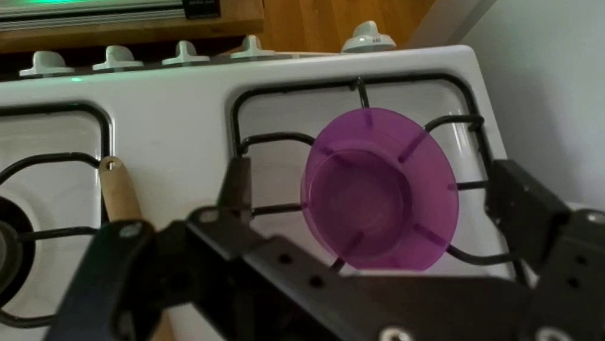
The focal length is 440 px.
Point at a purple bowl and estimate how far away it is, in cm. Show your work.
Pixel: (370, 196)
Edge pixels: (301, 187), (457, 190)
Span in the image = sqrt((457 - 301)^2 + (190 - 187)^2) = 156 px
Actual span ≈ 12.0 cm
Depth = focal length * actual span / span in the image = 440 * 12.0 / 156 = 33.8 cm
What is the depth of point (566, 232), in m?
0.105
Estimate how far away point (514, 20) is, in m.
0.504
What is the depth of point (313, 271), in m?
0.088
